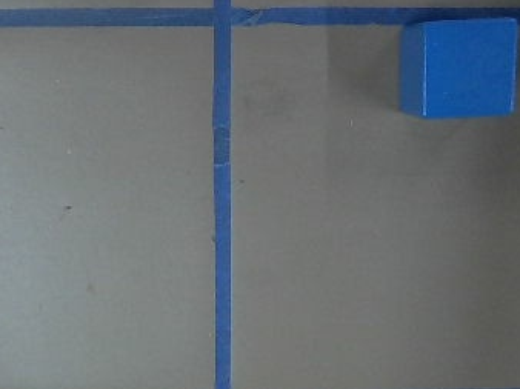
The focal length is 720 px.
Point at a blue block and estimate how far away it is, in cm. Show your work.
Pixel: (457, 63)
Edge pixels: (400, 68), (516, 68)
Span in pixels = 516 - 400 = 116 px
True span ~ 6.2 cm
Distance = focal length * true span / span in pixels = 720 * 6.2 / 116 = 38.5 cm
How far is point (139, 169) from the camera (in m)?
0.430
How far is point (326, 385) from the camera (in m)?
0.473
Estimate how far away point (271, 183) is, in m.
0.435
